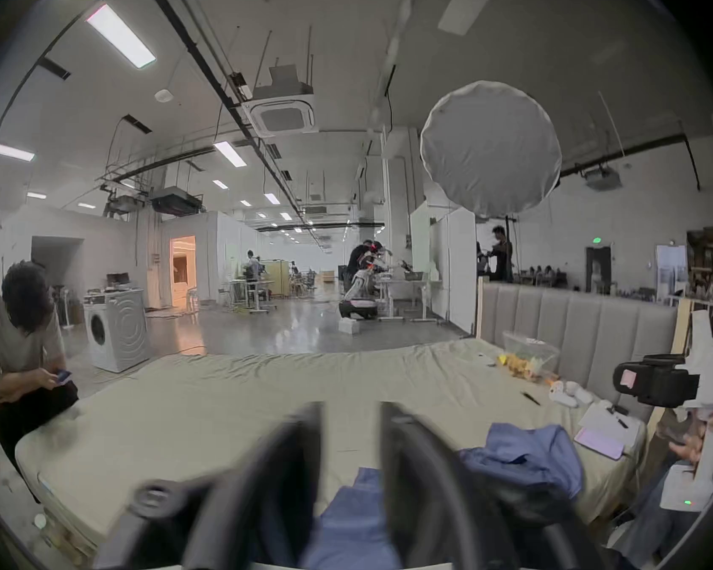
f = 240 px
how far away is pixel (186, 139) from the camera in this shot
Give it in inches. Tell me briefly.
The estimated depth of pixel (186, 139) from the camera is 195.6 inches.
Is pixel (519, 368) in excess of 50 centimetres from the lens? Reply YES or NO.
YES
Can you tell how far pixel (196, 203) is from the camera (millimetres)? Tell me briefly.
Looking through the camera, pixel (196, 203) is about 6112 millimetres away.
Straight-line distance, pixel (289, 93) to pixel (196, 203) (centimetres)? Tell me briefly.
In the real scene, pixel (289, 93) and pixel (196, 203) are separated by 537.2 centimetres, point to point.
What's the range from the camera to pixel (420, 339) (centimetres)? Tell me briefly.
The range from the camera to pixel (420, 339) is 300.2 centimetres.
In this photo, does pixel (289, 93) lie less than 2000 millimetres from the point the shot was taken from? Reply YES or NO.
NO
